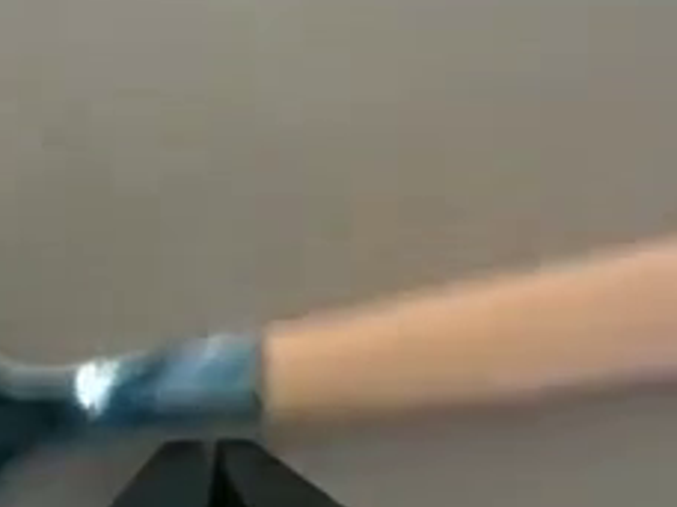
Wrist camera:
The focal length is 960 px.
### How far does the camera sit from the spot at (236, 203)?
13.6 centimeters.

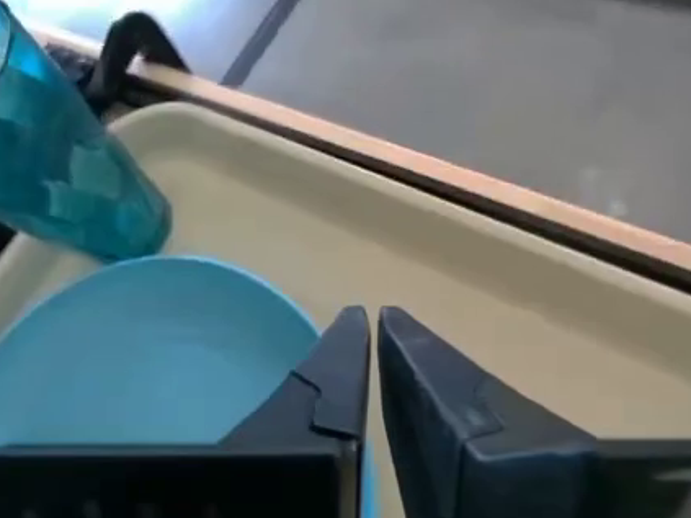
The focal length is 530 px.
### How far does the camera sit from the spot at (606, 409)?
26.7 centimeters.

